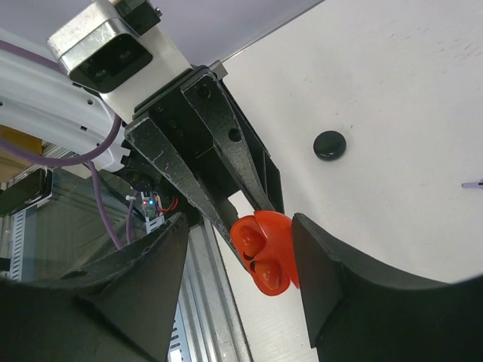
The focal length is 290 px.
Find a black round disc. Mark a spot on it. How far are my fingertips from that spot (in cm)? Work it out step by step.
Where the fingertips would meet: pixel (239, 218), depth ≈ 14.9 cm
Black round disc: pixel (329, 143), depth ≈ 44.5 cm
Forward = object depth - fingertip depth = 44.5 - 14.9 = 29.6 cm
Right of the fingertips ≈ 13.3 cm
Down from the fingertips ≈ -7.8 cm
Total distance = sqrt(forward^2 + right^2 + down^2) = sqrt(29.6^2 + 13.3^2 + (-7.8)^2) = 33.4 cm
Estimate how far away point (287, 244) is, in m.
0.153
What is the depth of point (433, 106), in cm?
42.2
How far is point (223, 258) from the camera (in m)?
0.463
